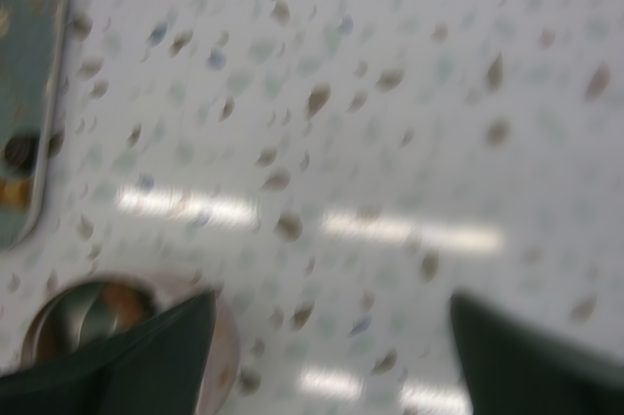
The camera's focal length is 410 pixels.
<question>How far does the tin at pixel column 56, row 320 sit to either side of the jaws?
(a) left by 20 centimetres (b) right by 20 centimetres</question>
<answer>(a) left by 20 centimetres</answer>
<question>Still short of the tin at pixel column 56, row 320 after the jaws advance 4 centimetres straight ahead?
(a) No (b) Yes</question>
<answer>(b) Yes</answer>
